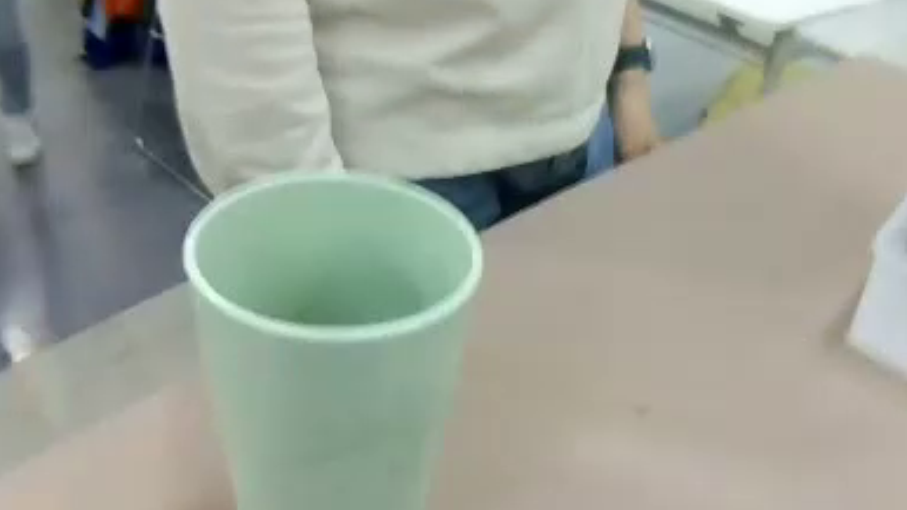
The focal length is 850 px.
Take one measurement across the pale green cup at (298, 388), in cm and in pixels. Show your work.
Real size ≈ 7.4 cm
Edge pixels: (206, 367), (442, 422)
Apparent size = √((442 − 206)² + (422 − 367)²) = 242 px
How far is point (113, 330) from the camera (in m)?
1.69
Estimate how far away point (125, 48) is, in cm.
260.5
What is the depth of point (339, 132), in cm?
60.2
